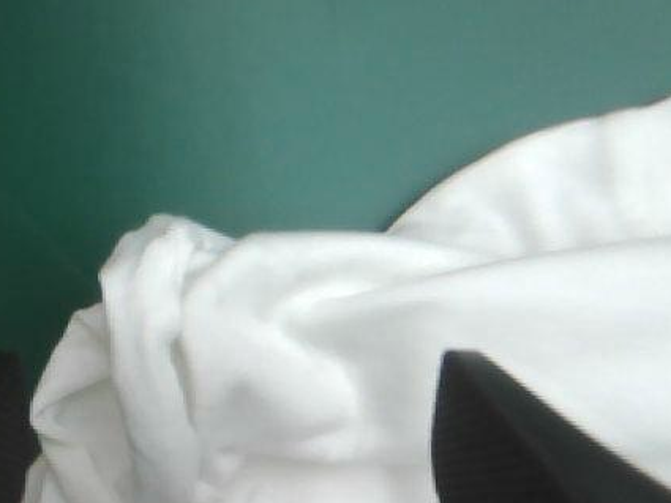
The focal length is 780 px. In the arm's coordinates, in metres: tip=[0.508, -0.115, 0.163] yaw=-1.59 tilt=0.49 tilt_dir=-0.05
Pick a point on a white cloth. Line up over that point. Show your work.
White cloth: pixel (232, 412)
Going straight down, the gripper lands at: (232, 365)
Gap right in the picture ≈ -0.001 m
Gap up in the picture ≈ -0.013 m
Picture right, in the arm's axes = (cos(yaw), sin(yaw)) = (cos(-1.59), sin(-1.59)) = (-0.019, -1.000)
Picture up, in the arm's axes = (-sin(yaw), cos(yaw)) = (1.000, -0.019)
Move = gap right * picture right + gap up * picture up = -0.001 * (-0.019, -1.000) + (-0.013) * (1.000, -0.019) = (-0.013, 0.001) m
Target = tip + move = (0.508, -0.115) + (-0.013, 0.001) = (0.495, -0.114) m
Length of the move = sqrt((-0.013)^2 + 0.001^2) = 0.013 m
Lined up to begin with (within 0.02 m)? 0.013 < 0.02, so yes
